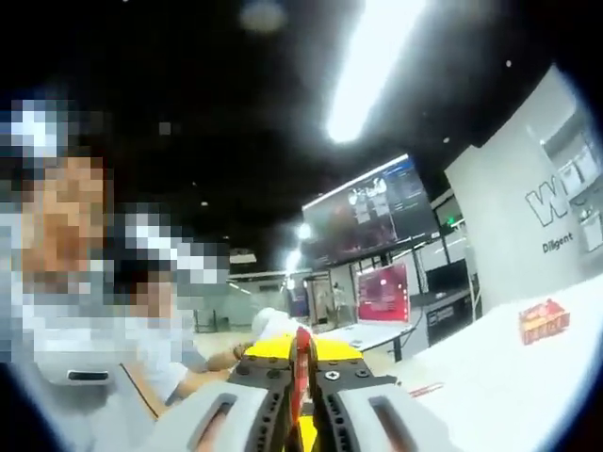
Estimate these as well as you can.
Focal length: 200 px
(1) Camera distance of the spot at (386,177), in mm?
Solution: Depth: 727 millimetres.
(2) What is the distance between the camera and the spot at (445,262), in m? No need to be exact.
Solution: Roughly 3.24 metres from the viewpoint.
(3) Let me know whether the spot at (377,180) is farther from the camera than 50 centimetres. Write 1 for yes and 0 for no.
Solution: 1
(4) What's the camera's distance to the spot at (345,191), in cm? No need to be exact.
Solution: 87 centimetres from the camera.
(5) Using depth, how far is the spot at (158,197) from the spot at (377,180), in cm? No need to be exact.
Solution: The distance is about 318 centimetres.
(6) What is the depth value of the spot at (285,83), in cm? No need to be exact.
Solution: Approximately 133 centimetres.
